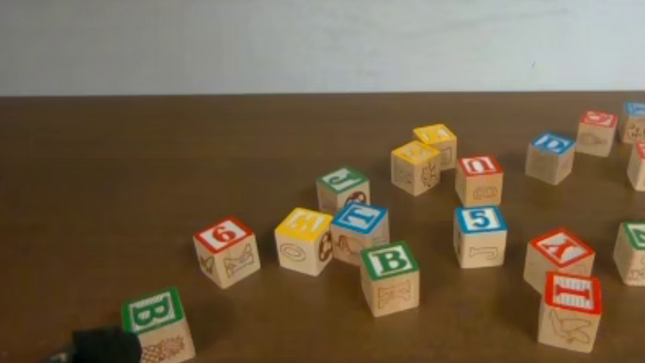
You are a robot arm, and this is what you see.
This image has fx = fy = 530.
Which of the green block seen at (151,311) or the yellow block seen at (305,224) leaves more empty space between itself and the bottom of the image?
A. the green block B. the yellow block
B

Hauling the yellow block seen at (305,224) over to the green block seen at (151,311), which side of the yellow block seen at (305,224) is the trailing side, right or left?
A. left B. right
B

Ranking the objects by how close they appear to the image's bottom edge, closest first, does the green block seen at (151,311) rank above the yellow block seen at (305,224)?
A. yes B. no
A

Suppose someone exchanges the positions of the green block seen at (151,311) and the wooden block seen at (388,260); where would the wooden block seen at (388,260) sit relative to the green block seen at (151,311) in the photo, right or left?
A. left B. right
A

